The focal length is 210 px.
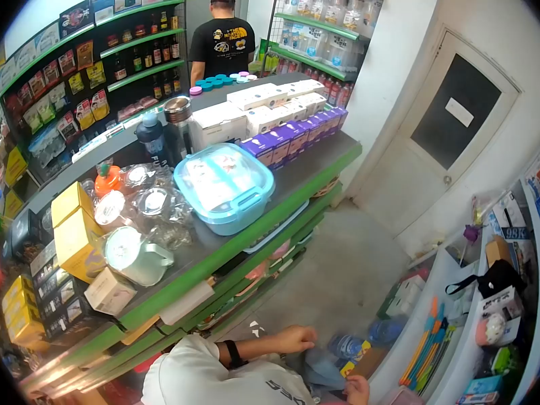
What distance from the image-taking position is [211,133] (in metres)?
0.45

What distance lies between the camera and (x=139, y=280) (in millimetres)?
299

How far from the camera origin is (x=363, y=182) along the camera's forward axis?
1682mm

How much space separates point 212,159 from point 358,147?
0.49 meters

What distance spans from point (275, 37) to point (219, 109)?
1.27 meters

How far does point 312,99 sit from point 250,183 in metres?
0.39

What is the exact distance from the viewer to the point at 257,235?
487mm

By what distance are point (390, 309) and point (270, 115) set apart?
4.971ft

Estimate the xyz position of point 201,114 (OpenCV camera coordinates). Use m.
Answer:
(-0.165, -0.211, 0.447)

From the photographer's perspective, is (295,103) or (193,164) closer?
(193,164)

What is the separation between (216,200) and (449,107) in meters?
1.48

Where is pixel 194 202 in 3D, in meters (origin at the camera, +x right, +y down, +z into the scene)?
(-0.136, -0.001, 0.356)

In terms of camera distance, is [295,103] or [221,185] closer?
[221,185]

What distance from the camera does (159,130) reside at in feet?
1.28

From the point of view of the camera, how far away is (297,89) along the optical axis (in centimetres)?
60.3

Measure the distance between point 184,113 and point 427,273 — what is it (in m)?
1.70

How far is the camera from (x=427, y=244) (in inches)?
53.73

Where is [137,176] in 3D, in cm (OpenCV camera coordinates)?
(-27.1, -5.2, 36.0)

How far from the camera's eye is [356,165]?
1606 mm

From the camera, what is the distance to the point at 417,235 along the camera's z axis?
1430 mm

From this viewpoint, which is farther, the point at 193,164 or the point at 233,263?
the point at 233,263
